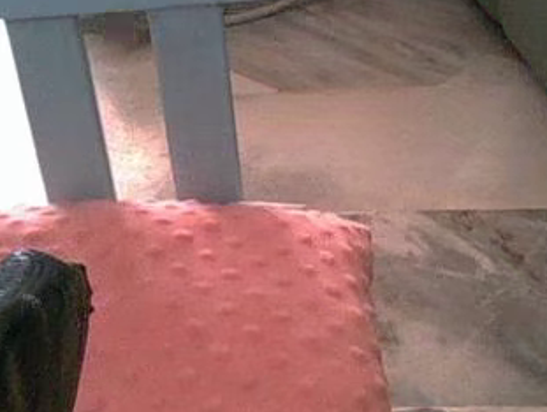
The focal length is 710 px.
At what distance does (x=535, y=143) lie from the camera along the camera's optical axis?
1.035 meters

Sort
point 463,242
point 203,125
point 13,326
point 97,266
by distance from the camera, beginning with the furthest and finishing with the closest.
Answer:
point 463,242, point 203,125, point 97,266, point 13,326

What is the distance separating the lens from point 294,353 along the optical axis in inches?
13.95

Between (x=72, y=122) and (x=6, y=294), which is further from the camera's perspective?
(x=72, y=122)

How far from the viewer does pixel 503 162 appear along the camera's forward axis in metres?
1.008

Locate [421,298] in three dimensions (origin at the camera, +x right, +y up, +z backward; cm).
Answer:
(17.6, -11.2, -84.8)

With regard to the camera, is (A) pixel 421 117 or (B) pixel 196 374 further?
(A) pixel 421 117

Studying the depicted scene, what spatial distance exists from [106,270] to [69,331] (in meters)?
0.309

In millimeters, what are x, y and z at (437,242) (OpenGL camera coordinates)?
(208, -48, -910)

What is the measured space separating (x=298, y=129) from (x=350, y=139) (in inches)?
3.36

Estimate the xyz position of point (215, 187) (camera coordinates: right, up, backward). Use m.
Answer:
(-0.040, 0.011, -0.484)

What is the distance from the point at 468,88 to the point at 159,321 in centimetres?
90.3

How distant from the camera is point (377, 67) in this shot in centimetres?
121.8

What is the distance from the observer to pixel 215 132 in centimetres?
47.1

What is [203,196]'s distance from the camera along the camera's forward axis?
48.6 cm

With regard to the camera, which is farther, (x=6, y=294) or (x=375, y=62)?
(x=375, y=62)

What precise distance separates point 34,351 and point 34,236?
0.357 m

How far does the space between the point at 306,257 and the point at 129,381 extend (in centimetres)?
12.6

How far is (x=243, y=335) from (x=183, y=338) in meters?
0.030

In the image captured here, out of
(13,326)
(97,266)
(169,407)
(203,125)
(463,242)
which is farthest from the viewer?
(463,242)

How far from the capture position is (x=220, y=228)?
1.405 ft

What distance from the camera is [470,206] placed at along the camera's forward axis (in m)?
0.949

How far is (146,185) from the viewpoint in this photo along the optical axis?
1024mm
